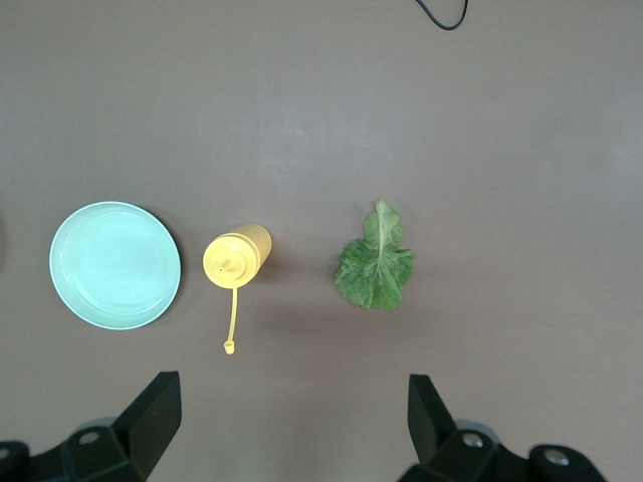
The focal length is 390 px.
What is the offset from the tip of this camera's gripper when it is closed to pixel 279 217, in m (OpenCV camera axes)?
(-0.057, -0.099, 0.436)

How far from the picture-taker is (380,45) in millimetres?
567

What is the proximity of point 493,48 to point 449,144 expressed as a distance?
151 mm

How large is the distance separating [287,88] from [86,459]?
1.822 ft

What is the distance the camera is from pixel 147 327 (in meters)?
0.624

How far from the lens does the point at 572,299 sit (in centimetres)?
61.7

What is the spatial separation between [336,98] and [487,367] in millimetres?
490

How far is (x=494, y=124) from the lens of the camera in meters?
0.581

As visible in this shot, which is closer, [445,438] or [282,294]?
[445,438]

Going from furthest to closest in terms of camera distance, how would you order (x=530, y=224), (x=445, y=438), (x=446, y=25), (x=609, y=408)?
(x=609, y=408)
(x=530, y=224)
(x=446, y=25)
(x=445, y=438)

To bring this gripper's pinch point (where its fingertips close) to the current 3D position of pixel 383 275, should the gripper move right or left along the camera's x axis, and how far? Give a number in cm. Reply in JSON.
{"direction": "right", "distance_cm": 10.2}

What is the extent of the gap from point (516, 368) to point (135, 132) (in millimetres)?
709

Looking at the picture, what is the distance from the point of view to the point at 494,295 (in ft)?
2.023

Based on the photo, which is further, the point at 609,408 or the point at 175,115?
the point at 609,408

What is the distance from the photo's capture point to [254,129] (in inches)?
22.94

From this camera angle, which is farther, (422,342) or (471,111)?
(422,342)

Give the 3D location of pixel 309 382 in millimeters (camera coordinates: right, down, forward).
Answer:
(-23, 229, 636)

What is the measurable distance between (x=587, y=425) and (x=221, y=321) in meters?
0.632

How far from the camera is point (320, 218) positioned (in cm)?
60.1

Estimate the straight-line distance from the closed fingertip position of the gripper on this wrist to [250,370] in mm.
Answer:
504

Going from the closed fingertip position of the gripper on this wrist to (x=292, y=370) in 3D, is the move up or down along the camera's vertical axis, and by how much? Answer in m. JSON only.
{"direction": "down", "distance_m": 0.148}

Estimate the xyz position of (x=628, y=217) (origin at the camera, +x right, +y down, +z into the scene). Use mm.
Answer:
(474, -39, 599)

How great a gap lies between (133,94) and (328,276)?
40.2 cm

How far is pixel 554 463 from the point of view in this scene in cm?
9.4

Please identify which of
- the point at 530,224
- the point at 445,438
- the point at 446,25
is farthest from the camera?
the point at 530,224

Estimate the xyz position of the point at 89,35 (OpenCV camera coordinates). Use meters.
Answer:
(-0.344, -0.305, 0.566)

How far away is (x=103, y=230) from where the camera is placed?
23.34 inches
